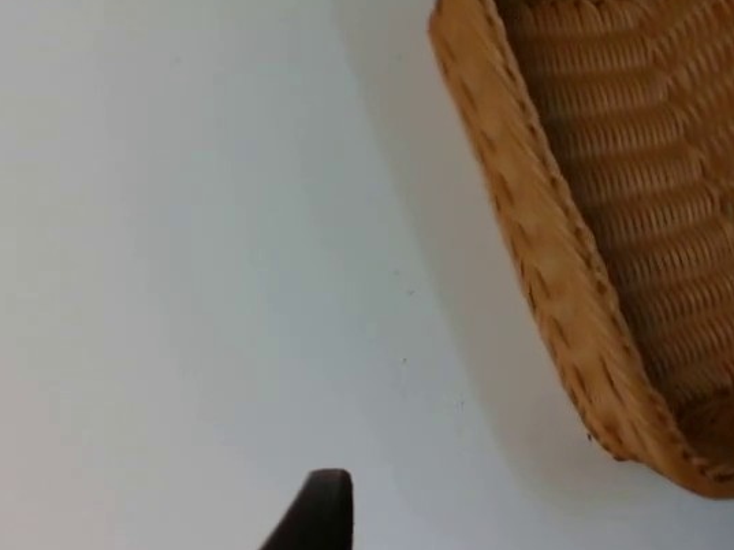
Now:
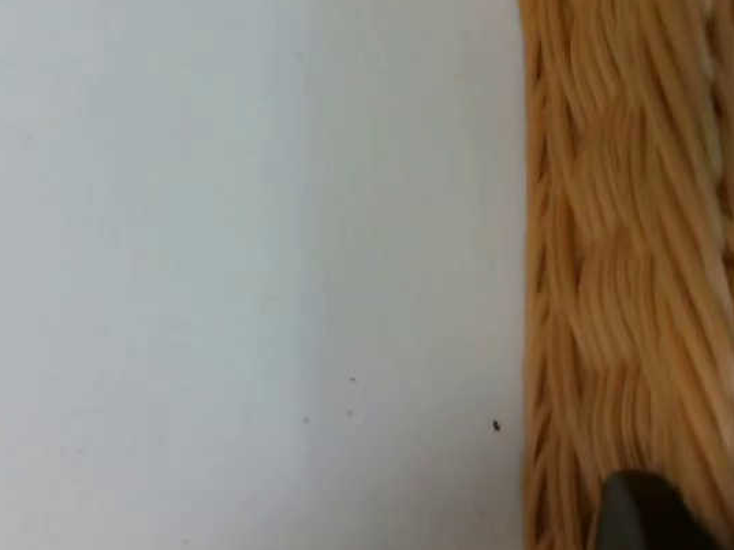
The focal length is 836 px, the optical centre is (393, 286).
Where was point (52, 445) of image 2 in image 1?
[405, 239]
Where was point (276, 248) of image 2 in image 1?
[478, 185]
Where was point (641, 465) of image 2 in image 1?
moved
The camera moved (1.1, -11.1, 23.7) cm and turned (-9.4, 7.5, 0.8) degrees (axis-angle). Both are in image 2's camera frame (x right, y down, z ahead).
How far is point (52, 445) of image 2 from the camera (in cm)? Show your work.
Match in image 1: (405, 239)
Lens distortion: small
Corrected for the turn = (405, 239) rotated by (9.4, -7.5, -0.8) degrees = (292, 98)
Disparity in y = 98 - 445 = -347 px
Pixels from centre = 98 - 286 = -188 px
Depth = (focal length × move down - pixels from centre × move ahead) / disparity = (836 × (-11.1) - (-188) × 23.7) / (-347) = (-9279.6 - (-4455.6)) / (-347) = -4824 / (-347) = 13.9 cm
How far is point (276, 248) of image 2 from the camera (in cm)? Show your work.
Match in image 1: (478, 185)
Lens distortion: small
Corrected for the turn = (478, 185) rotated by (9.4, -7.5, -0.8) degrees = (367, 42)
Disparity in y = 42 - 248 = -206 px
Pixels from centre = 42 - 286 = -244 px
Depth = (focal length × move down - pixels from centre × move ahead) / disparity = (836 × (-11.1) - (-244) × 23.7) / (-206) = (-9279.6 - (-5782.8)) / (-206) = -3496.8 / (-206) = 17.0 cm
